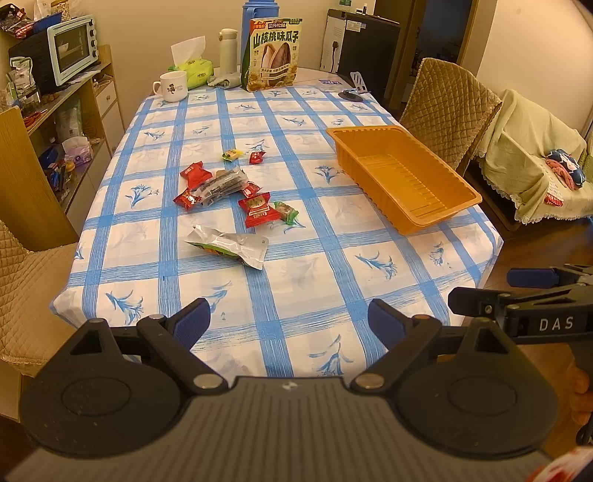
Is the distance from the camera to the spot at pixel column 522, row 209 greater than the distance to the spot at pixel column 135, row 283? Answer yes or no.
yes
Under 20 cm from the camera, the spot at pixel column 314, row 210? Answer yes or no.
no
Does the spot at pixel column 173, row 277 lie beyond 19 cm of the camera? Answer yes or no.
yes
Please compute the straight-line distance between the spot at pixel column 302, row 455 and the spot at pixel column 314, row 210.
41.8 cm
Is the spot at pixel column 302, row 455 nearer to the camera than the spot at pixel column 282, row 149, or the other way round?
the spot at pixel column 302, row 455
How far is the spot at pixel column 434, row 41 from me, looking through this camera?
249.1 cm
